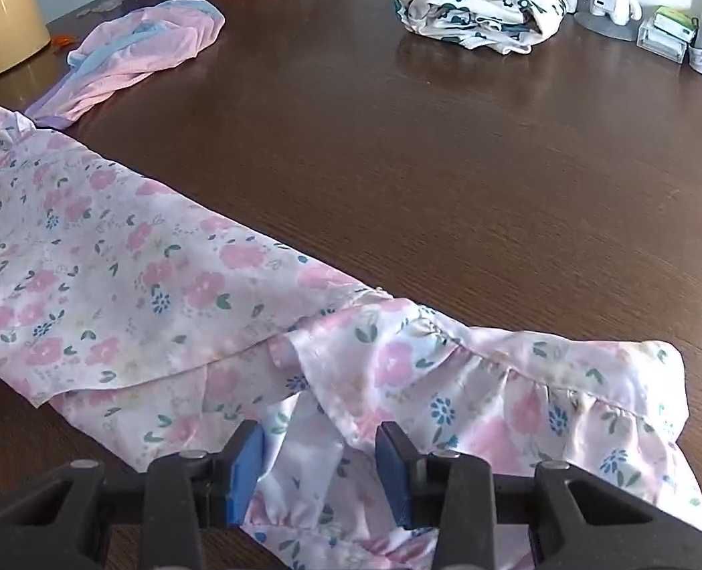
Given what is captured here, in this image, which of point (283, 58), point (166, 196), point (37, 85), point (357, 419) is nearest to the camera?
point (357, 419)

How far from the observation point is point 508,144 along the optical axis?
0.306m

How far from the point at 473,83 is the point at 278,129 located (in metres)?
0.160

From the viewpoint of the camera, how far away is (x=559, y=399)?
146 mm

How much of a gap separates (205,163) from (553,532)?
0.965ft

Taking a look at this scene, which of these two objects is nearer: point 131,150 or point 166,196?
point 166,196

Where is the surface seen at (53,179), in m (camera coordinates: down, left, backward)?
(-0.070, 0.189, -0.275)

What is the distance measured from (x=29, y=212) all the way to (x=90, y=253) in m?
0.077

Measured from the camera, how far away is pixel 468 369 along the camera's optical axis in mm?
159

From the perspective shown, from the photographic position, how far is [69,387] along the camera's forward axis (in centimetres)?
18.6

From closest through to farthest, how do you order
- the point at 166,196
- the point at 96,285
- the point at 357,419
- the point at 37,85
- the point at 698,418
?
the point at 357,419 → the point at 698,418 → the point at 96,285 → the point at 166,196 → the point at 37,85

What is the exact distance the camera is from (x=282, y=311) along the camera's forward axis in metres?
0.197

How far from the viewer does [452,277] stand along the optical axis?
0.759 feet

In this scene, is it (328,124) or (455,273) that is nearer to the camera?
(455,273)

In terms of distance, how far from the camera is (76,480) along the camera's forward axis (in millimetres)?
75

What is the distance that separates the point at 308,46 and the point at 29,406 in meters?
0.387

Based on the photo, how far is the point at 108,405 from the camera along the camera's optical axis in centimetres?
18.4

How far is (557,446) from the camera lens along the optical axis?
0.140 m

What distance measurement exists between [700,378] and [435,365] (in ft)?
0.445

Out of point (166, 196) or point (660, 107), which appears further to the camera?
point (660, 107)

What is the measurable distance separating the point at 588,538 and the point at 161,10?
56.8 cm

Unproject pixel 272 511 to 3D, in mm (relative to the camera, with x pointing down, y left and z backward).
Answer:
(69, 23, -140)

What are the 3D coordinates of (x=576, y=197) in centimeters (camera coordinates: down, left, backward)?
(-5.2, -13.2, -26.9)
